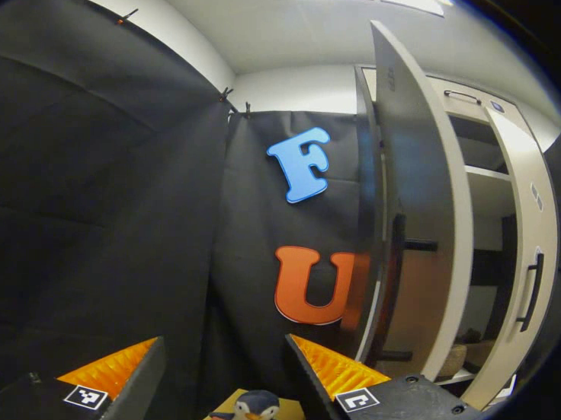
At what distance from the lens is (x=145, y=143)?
0.643 m

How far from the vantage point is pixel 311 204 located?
1.031 meters

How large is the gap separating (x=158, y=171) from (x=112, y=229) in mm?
273

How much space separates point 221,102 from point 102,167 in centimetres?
83.7

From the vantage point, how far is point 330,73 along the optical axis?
1910mm

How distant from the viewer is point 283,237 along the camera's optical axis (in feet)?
3.212

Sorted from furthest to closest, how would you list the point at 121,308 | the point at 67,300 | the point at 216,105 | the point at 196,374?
the point at 216,105 → the point at 196,374 → the point at 121,308 → the point at 67,300

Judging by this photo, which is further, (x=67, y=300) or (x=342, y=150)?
(x=342, y=150)

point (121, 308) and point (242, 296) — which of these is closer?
point (121, 308)

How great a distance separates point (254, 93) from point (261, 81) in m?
0.210

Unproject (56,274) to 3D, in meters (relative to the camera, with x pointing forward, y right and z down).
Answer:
(0.347, -0.483, 0.150)

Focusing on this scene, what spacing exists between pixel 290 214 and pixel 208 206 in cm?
34.0

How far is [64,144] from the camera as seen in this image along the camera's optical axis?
1.236 feet

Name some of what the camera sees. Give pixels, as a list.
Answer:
- small grey plush penguin [247, 418]

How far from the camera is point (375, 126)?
1.487 ft

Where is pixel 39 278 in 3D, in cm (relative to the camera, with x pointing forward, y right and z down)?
(30.3, -50.1, 15.1)

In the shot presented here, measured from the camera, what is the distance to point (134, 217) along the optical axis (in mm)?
590

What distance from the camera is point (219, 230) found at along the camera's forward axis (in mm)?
975
